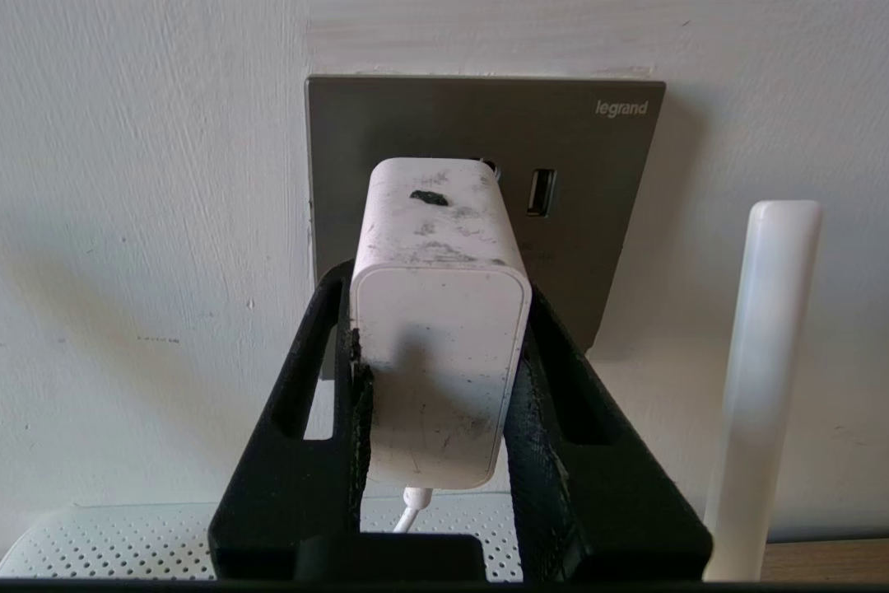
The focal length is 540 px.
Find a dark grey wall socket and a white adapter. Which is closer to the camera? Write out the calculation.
Dark grey wall socket: at (560, 133), depth ≈ 13.6 cm
White adapter: at (439, 285), depth ≈ 8.8 cm
Compare the depths: 8.8 < 13.6
Answer: white adapter
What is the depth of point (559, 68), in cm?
13.6
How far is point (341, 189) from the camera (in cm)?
14.0
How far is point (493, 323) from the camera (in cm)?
9.2
